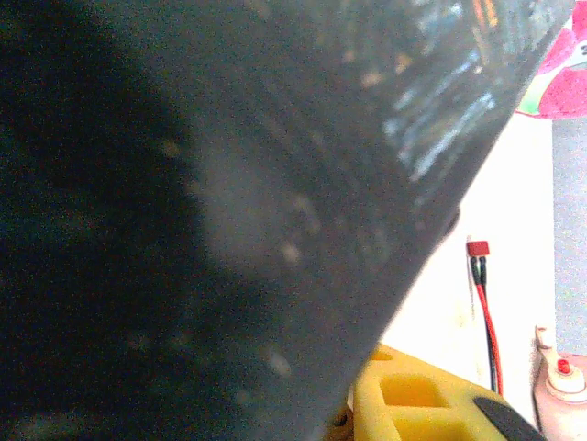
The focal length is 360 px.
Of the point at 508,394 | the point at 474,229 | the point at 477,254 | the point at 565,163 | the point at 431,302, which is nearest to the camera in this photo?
the point at 431,302

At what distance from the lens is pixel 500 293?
0.301 m

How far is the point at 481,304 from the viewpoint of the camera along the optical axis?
0.818 feet

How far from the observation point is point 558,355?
35.0 cm

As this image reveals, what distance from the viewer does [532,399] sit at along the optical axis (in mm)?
344

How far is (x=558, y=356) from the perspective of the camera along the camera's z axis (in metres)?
0.348

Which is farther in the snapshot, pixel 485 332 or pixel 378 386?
pixel 485 332

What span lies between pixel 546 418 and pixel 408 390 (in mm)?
372

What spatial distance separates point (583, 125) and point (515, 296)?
39.0 cm

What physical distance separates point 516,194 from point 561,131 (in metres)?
0.314

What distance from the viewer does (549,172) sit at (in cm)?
47.4

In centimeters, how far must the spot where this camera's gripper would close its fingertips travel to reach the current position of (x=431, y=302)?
14.7

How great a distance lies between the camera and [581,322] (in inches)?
18.77

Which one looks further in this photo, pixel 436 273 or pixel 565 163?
pixel 565 163

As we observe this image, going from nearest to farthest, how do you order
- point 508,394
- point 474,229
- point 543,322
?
1. point 474,229
2. point 508,394
3. point 543,322

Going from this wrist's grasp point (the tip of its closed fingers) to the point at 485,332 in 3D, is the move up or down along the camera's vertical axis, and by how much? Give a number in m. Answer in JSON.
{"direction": "down", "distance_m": 0.042}

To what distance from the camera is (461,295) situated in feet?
0.805

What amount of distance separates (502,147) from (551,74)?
8.4cm

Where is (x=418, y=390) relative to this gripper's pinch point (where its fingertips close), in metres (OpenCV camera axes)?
(0.025, -0.001, -0.023)

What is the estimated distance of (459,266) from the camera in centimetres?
24.6

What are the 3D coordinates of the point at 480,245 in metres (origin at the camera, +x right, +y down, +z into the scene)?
(0.135, 0.016, 0.251)

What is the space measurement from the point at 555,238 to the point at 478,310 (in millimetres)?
369

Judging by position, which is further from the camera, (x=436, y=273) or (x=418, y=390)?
(x=436, y=273)

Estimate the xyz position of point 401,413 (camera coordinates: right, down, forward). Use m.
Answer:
(0.019, 0.031, 0.059)

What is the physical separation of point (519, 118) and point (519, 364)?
0.253 metres

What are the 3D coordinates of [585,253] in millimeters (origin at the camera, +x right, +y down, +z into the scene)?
(416, 41, 497)

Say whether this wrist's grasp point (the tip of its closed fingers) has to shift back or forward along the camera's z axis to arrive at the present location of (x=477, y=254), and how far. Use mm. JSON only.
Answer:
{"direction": "forward", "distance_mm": 157}
